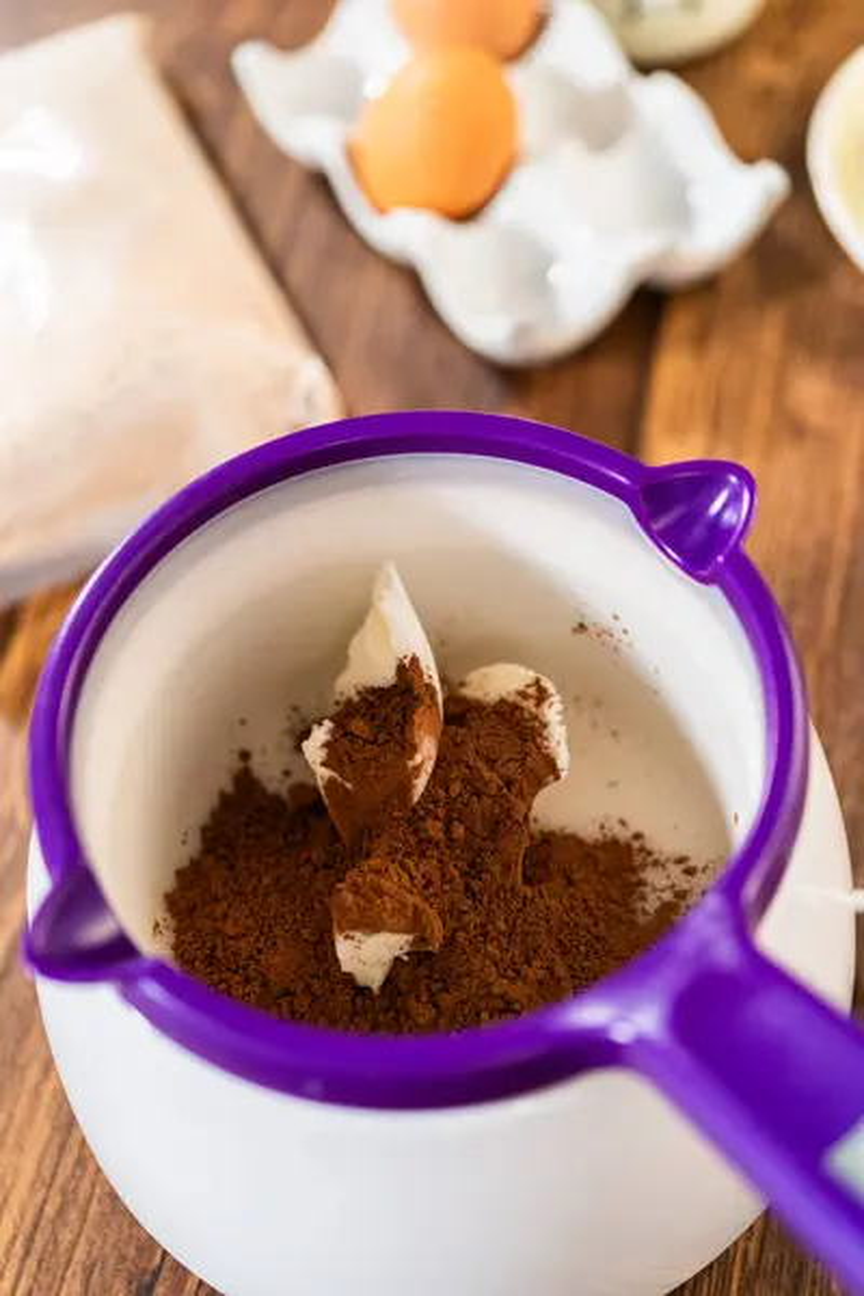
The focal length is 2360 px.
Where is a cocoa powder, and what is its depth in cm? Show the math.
Pixel: (435, 867)
Endpoints: (171, 910), (681, 901)
Span in pixels = sqrt((681 - 171)^2 + (910 - 901)^2) = 510 px
Real span ≈ 11.2 cm
Depth = focal length * real span / span in pixels = 2360 * 11.2 / 510 = 51.8 cm
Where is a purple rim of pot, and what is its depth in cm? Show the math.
Pixel: (491, 1046)
Endpoints: (225, 469), (582, 1065)
Span in pixels = sqrt((582 - 225)^2 + (1065 - 469)^2) = 695 px
Real span ≈ 12.7 cm
Depth = focal length * real span / span in pixels = 2360 * 12.7 / 695 = 43.1 cm
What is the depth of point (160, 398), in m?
0.681
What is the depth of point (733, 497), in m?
0.488
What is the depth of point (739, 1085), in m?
0.396
